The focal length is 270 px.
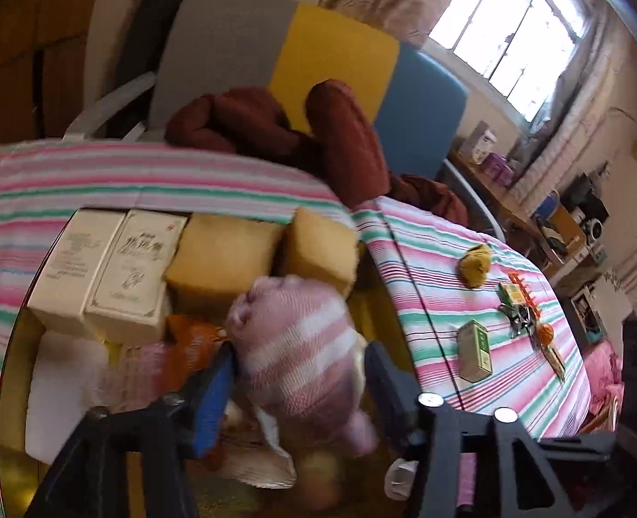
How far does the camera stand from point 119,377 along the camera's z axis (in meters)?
0.123

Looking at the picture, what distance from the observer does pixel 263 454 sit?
11.1 centimetres

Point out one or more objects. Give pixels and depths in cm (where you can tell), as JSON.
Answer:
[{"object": "yellow bin", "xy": [377, 314], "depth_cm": 21.6}, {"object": "gold box", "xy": [19, 464]}, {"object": "pink striped sock", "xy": [298, 354], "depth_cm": 10.0}]

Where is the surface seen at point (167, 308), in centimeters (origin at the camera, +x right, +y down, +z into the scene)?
(-9.8, 3.2, 15.6)

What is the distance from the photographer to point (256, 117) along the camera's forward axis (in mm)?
362

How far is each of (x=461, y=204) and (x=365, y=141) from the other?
0.385 meters

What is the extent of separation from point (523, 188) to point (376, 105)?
1.193 meters

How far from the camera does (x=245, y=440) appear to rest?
0.110m

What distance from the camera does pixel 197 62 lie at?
0.612 meters

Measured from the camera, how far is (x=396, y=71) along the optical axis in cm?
74.8

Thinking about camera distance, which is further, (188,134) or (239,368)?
(188,134)

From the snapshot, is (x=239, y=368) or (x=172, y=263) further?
(x=172, y=263)

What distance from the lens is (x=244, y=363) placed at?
0.326 ft

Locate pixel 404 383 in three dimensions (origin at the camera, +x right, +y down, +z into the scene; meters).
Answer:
(0.030, 0.041, 0.082)

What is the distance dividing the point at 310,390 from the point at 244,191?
283mm

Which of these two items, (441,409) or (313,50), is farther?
(313,50)

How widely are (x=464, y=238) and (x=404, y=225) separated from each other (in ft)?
0.638

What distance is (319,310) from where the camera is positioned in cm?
11.3
